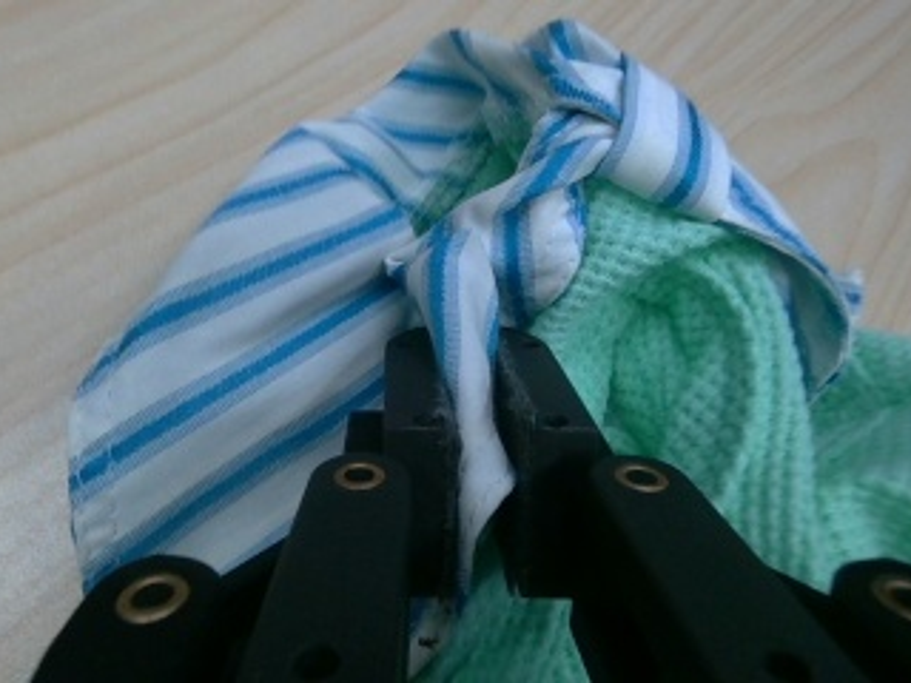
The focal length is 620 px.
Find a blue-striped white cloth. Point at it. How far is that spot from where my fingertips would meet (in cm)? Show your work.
Where the fingertips would meet: at (459, 382), depth ~ 11.4 cm
Blue-striped white cloth: at (325, 263), depth ~ 10.6 cm
Forward = object depth - fingertip depth = 10.6 - 11.4 = -0.8 cm
Right of the fingertips ~ -2.4 cm
Down from the fingertips ~ -2.1 cm
Straight-line distance = sqrt(forward**2 + right**2 + down**2) = sqrt((-0.8)**2 + (-2.4)**2 + (-2.1)**2) = 3.3 cm
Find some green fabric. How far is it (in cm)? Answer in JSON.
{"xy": [861, 476], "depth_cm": 9.9}
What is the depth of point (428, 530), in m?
0.076
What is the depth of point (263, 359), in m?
0.096
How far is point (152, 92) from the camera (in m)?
0.141
